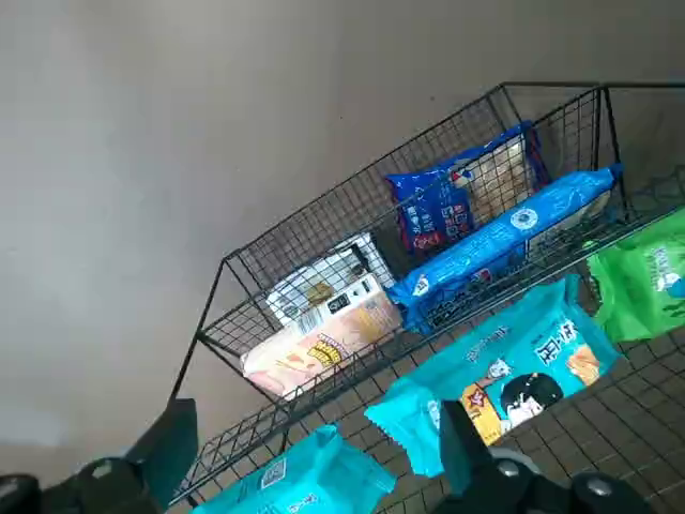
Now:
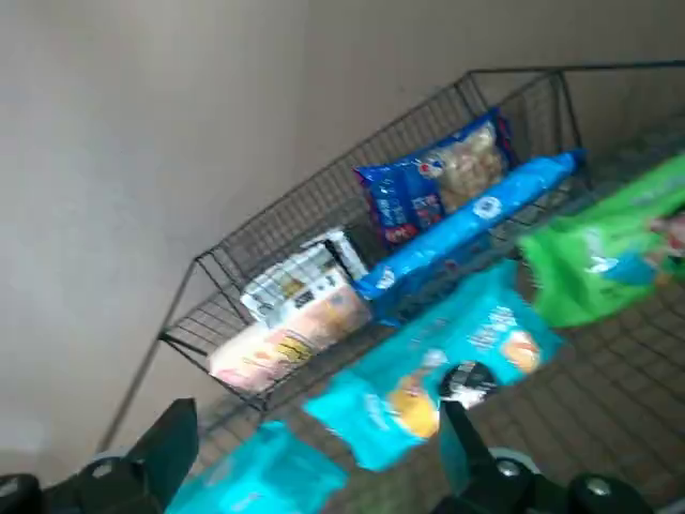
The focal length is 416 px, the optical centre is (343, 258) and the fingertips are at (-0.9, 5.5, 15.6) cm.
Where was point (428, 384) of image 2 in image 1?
[492, 393]
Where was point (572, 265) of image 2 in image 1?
[637, 281]
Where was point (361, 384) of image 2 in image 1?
[421, 392]
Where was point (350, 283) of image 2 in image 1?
[384, 289]
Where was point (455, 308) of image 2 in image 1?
[517, 319]
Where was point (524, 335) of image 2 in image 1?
[586, 349]
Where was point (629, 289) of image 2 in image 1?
out of view
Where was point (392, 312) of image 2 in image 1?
[425, 320]
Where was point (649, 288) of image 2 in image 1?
out of view
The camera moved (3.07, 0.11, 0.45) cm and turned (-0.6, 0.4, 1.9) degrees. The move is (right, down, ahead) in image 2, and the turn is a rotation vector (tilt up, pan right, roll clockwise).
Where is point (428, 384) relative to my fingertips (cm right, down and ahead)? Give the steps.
Same point in image 1: (492, 393)
Lens distortion: small
With the camera's turn undone = (492, 393) rotated by (0.6, -0.4, -1.9) degrees = (493, 383)
Shift in x = 493 - 428 = 65 px
Pixels from centre = 493 - 343 = 150 px
Depth = (focal length * move right - pixels from centre * move ahead) / shift = (416 * 3.07 - 150 * 0.45) / 65 = (1277.12 - 67.5) / 65 = 1209.62 / 65 = 18.6 cm
Right of the camera = (x - centre x) * depth / focal length = (428 - 343) * 18.6 / 416 = 3.8 cm
Down from the camera = (y - centre y) * depth / focal length = (384 - 258) * 18.6 / 416 = 5.6 cm
Offset = (right, down, depth) - fingertips = (3.8, 5.6, 18.6) - (-0.9, 5.5, 15.6) = (4.7, 0.1, 3.0) cm
Would closing now pinch that exact spot? no
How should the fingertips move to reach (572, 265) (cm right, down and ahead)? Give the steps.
Same point in image 1: (637, 281)
Lens distortion: small
With the camera's turn undone = (637, 281) rotated by (0.6, -0.4, -1.9) degrees = (633, 267)
Shift in x = 633 - 572 = 61 px
Pixels from centre = 633 - 343 = 290 px
Depth = (focal length * move right - pixels from centre * move ahead) / shift = (416 * 3.07 - 290 * 0.45) / 61 = (1277.12 - 130.5) / 61 = 1146.62 / 61 = 18.8 cm
Right of the camera = (x - centre x) * depth / focal length = (572 - 343) * 18.8 / 416 = 10.3 cm
Down from the camera = (y - centre y) * depth / focal length = (265 - 258) * 18.8 / 416 = 0.3 cm
Offset = (right, down, depth) - fingertips = (10.3, 0.3, 18.8) - (-0.9, 5.5, 15.6) = (11.2, -5.2, 3.2) cm
Would closing now pinch that exact spot? no
